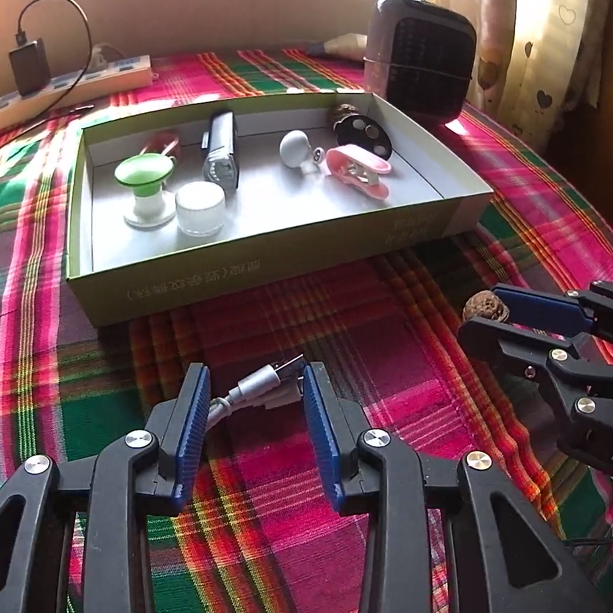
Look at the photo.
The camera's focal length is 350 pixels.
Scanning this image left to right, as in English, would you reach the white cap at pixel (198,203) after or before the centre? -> before
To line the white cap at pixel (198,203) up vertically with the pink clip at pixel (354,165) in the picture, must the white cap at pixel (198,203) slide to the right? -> yes
